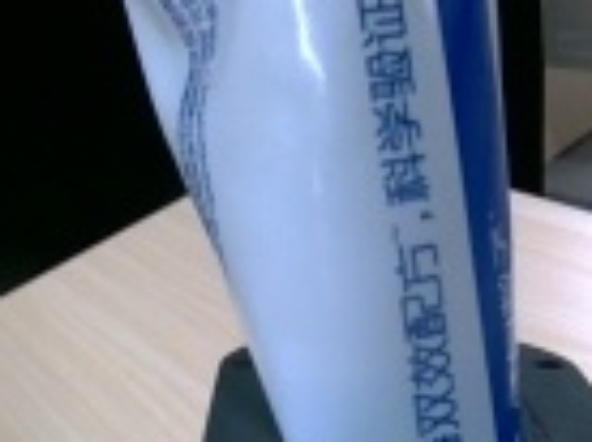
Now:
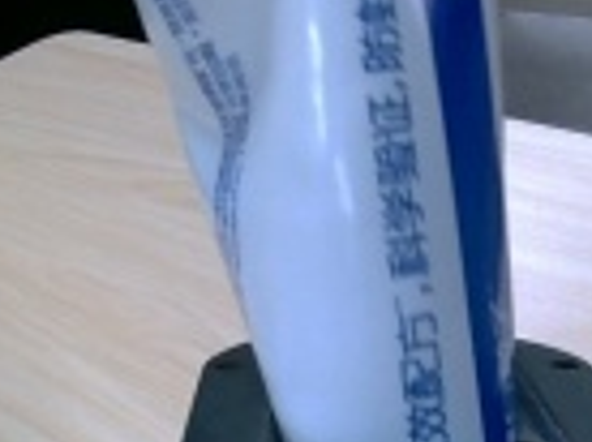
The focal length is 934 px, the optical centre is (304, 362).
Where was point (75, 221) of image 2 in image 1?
hidden
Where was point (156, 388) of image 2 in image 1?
out of view
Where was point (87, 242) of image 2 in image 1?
hidden
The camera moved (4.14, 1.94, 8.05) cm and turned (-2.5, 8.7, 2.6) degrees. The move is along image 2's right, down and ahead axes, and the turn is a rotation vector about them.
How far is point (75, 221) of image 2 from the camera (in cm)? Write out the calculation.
Match in image 1: hidden, so can't triangulate
Depth by eye: about 40.2 cm
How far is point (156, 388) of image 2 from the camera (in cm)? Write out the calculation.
Match in image 1: out of view, so can't triangulate
Depth by eye: about 30.1 cm
